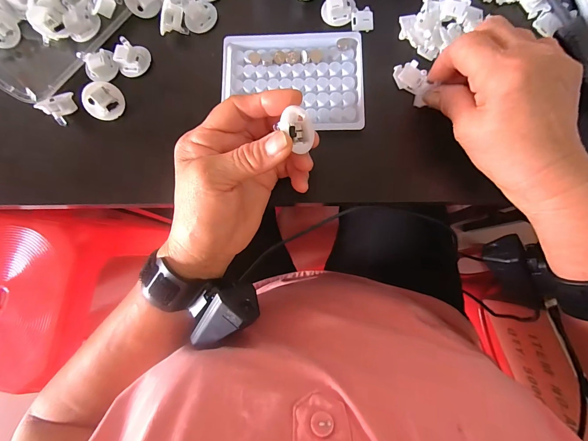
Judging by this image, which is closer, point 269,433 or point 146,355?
point 269,433

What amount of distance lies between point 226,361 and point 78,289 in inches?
19.83

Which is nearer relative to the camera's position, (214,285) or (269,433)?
(269,433)

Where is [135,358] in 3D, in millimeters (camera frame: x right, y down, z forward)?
(-133, 115, 250)

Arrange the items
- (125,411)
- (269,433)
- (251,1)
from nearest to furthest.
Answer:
(269,433) < (125,411) < (251,1)

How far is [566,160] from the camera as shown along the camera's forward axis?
19.4 cm

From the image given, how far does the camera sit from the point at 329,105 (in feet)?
0.908

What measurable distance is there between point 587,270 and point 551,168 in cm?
7.7

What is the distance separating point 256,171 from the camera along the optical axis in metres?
0.203

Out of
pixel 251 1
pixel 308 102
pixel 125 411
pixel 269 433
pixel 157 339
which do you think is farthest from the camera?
pixel 251 1

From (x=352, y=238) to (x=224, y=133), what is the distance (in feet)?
0.991

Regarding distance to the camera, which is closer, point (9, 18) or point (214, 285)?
point (214, 285)

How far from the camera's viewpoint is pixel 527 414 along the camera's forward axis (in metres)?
0.178

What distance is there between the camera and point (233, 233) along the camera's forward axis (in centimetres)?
23.0

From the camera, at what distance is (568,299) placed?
0.735ft

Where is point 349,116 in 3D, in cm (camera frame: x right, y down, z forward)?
(5.1, -9.6, 27.5)

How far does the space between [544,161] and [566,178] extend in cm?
1.7

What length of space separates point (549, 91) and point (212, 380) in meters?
0.281

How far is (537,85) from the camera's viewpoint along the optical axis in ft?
0.603

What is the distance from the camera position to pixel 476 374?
19.5cm

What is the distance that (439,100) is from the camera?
253 millimetres

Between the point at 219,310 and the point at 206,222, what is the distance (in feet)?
0.225

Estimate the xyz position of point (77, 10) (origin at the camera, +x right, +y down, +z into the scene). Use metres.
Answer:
(-0.208, -0.202, 0.288)
